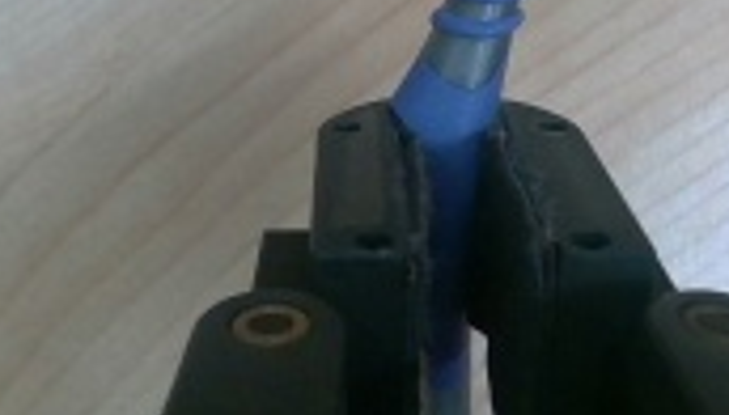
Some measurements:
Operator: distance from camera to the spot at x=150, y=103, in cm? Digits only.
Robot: 16.2
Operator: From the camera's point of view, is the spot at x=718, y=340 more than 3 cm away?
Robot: Yes.
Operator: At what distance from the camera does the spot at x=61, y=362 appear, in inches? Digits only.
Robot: 6.5
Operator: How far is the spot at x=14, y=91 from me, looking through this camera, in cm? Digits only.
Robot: 16.1
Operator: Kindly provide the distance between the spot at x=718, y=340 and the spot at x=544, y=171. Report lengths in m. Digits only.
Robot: 0.026
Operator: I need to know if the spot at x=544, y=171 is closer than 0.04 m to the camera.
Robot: No.
